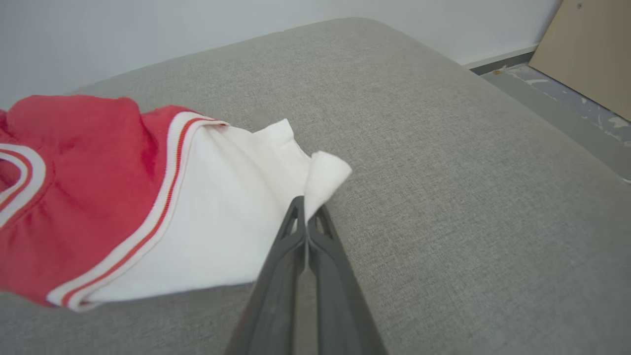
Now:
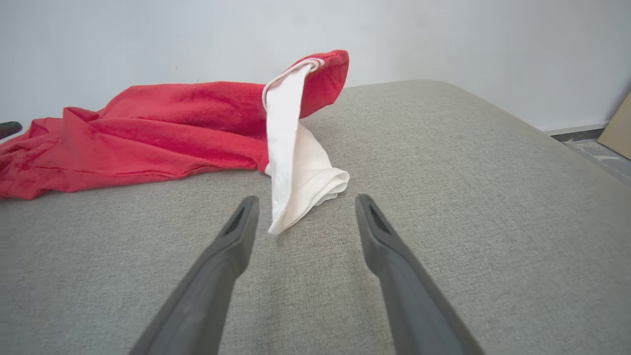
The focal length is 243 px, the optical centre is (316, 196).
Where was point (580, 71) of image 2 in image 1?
out of view
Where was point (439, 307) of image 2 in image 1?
on the gripper
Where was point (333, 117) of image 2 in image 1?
[231, 81]
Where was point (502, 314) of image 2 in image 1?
[404, 307]
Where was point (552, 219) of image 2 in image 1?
[465, 179]
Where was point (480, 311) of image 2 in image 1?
[381, 308]
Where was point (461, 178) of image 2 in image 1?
[370, 143]
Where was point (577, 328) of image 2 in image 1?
[483, 310]
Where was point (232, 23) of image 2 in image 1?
out of view
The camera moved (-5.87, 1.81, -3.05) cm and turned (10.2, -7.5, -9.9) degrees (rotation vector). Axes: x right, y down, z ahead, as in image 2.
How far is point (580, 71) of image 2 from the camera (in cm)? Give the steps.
Same point in image 1: out of view, so can't triangulate
Estimated depth ≈ 65.2 cm
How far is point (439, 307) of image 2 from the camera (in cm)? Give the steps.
Same point in image 1: it moves with the camera, so can't triangulate
Estimated depth ≈ 6.3 cm
